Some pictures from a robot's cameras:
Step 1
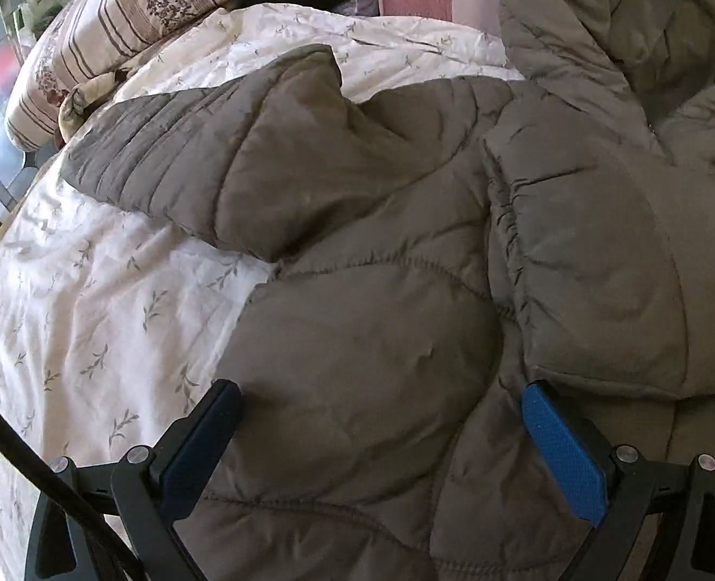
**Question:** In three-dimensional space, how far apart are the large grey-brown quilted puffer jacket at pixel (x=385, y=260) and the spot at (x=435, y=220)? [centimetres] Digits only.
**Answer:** 3.0

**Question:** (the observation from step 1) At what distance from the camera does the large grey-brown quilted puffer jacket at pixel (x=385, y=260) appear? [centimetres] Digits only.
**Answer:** 13.0

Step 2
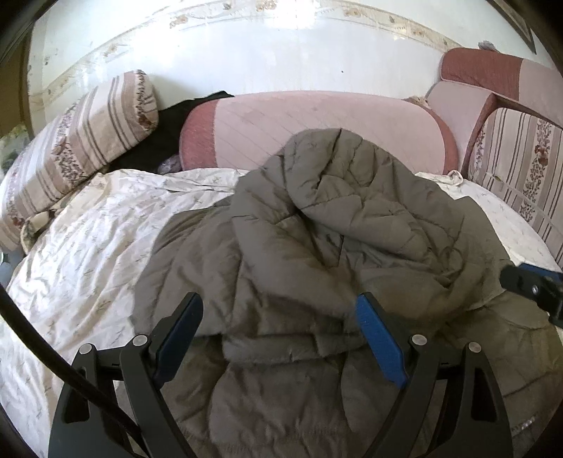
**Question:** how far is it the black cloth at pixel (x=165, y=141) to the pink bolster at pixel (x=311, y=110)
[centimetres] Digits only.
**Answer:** 37.2

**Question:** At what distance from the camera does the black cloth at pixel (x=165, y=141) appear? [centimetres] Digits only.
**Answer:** 47.0

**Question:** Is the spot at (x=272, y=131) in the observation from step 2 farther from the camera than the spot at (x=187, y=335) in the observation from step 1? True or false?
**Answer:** True

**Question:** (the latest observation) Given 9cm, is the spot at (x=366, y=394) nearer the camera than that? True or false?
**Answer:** False

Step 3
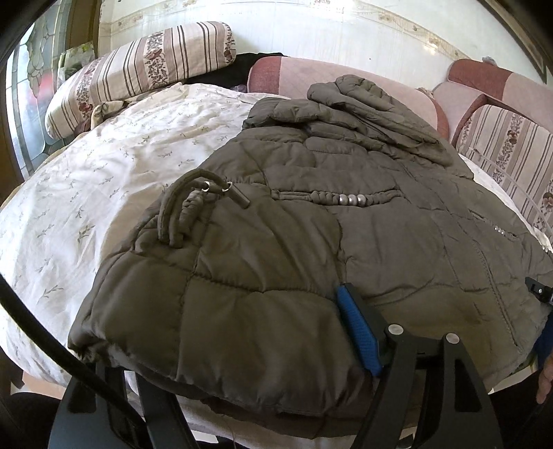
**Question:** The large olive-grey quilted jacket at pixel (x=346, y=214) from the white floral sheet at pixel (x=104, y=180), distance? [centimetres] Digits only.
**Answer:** 28.1

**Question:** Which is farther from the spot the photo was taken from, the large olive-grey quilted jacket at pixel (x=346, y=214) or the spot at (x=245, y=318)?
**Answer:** large olive-grey quilted jacket at pixel (x=346, y=214)

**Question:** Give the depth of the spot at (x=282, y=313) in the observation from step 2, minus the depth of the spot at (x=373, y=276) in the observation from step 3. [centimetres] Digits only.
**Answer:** 3.4

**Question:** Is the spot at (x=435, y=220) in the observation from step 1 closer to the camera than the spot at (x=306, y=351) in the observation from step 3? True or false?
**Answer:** False

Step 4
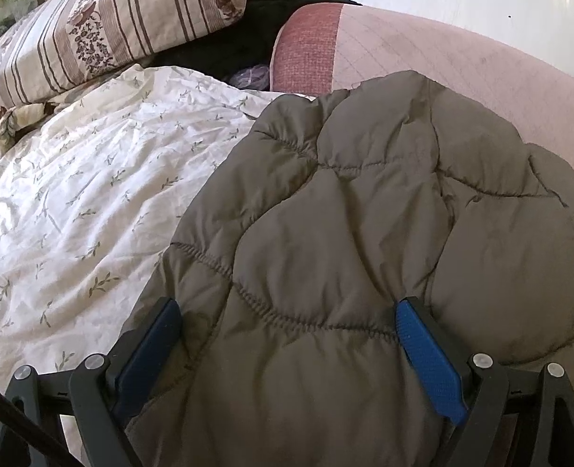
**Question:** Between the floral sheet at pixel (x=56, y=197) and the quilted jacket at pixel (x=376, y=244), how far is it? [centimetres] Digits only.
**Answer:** 33.5

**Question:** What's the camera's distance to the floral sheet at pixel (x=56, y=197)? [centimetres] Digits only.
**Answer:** 25.5

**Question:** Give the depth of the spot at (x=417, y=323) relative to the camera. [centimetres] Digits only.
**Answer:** 8.9

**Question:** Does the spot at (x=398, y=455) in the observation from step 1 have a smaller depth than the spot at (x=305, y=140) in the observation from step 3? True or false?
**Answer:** True

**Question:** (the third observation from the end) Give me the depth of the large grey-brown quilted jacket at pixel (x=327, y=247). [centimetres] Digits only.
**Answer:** 16.3

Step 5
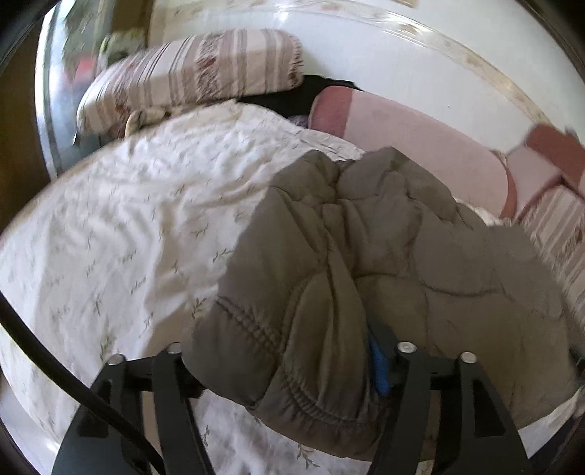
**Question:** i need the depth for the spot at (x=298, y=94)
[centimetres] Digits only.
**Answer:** 57.3

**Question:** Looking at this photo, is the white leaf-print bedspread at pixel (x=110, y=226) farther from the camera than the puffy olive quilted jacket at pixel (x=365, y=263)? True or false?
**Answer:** True

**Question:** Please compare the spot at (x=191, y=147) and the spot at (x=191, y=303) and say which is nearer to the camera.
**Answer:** spot at (x=191, y=303)

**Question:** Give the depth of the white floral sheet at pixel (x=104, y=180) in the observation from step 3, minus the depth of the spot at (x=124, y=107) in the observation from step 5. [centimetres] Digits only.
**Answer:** -23.3

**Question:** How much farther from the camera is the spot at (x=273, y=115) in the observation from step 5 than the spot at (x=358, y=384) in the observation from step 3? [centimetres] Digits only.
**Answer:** 47.2

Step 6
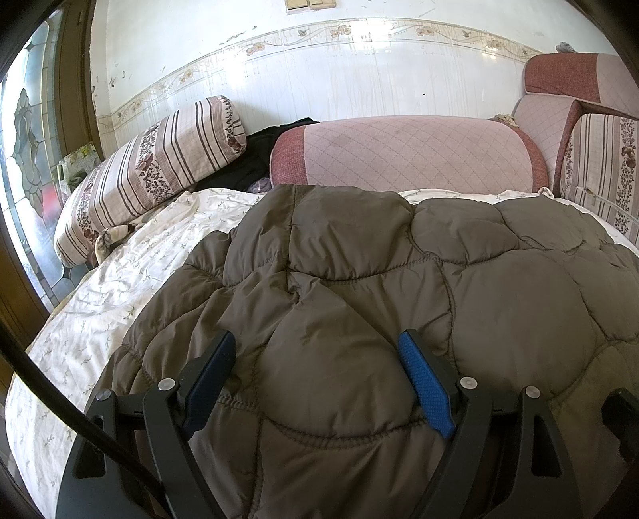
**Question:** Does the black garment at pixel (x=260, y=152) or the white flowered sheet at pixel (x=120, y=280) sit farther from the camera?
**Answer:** black garment

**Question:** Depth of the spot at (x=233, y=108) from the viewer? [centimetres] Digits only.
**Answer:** 53.0

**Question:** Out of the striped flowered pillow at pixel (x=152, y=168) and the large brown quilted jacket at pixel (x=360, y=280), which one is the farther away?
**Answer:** striped flowered pillow

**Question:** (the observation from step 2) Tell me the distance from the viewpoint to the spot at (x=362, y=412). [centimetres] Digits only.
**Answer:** 10.8

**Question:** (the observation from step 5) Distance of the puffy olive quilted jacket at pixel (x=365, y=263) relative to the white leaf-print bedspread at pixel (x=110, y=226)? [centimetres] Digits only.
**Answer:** 29.7

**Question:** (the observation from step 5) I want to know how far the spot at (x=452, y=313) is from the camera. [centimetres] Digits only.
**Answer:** 11.2

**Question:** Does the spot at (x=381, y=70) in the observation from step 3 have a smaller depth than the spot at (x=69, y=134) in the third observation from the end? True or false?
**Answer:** False

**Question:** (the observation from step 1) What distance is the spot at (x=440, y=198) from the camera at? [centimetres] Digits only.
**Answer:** 14.5

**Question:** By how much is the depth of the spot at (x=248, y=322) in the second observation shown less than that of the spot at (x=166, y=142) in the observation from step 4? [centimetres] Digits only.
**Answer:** 17.5

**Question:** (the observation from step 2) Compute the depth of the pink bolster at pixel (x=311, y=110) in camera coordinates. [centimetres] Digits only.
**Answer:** 42.6

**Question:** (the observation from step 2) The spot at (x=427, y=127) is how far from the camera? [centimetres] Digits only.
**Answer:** 44.7

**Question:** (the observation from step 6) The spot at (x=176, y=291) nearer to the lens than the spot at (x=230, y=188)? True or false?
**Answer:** True

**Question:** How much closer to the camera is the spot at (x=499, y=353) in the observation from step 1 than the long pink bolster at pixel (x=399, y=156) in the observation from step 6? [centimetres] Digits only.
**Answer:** 38.5

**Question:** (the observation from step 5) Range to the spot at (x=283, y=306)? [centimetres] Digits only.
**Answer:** 8.6

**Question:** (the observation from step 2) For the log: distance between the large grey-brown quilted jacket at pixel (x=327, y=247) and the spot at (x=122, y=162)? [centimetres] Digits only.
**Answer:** 55.6

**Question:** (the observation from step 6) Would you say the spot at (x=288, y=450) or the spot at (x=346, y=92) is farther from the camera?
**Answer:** spot at (x=346, y=92)

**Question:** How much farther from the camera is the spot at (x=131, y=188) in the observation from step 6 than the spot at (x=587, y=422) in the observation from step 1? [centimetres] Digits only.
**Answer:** 42.0

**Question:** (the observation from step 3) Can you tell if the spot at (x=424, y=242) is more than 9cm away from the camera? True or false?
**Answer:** True

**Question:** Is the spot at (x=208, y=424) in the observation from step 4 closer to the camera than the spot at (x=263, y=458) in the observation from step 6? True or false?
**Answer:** False

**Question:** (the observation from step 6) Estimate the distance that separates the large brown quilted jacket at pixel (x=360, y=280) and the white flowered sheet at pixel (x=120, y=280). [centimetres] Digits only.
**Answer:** 49.8

